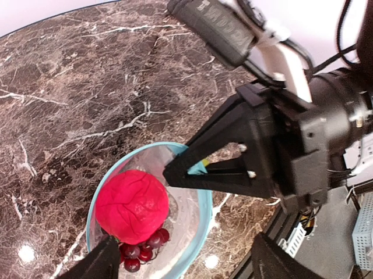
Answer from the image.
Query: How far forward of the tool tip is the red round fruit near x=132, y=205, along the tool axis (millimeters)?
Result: Looks like 53 millimeters.
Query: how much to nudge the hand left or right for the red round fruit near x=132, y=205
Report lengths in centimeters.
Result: That's 4.2 centimeters left.
